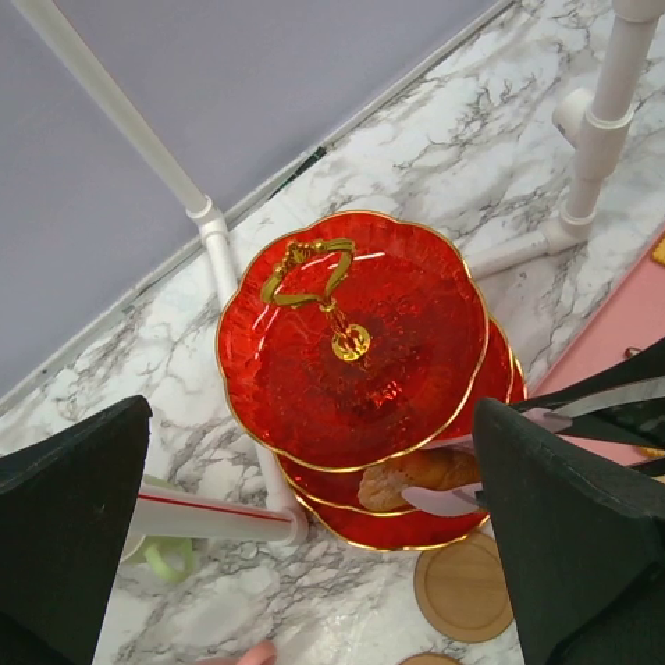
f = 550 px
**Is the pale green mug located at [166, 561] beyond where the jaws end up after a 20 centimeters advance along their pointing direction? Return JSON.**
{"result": false}

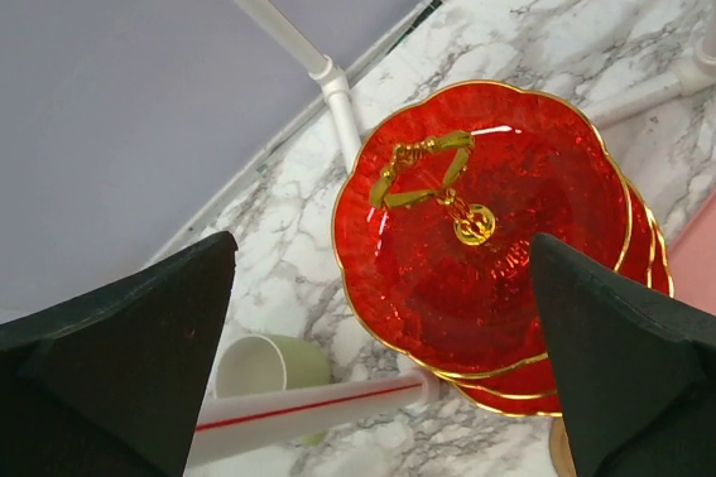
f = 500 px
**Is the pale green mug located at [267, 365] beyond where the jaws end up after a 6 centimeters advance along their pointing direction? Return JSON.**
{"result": true}

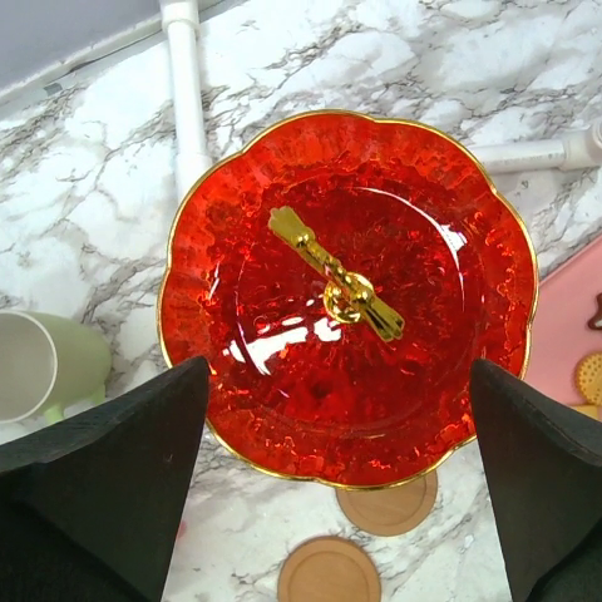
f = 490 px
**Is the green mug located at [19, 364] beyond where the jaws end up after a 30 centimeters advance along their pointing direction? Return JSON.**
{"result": false}

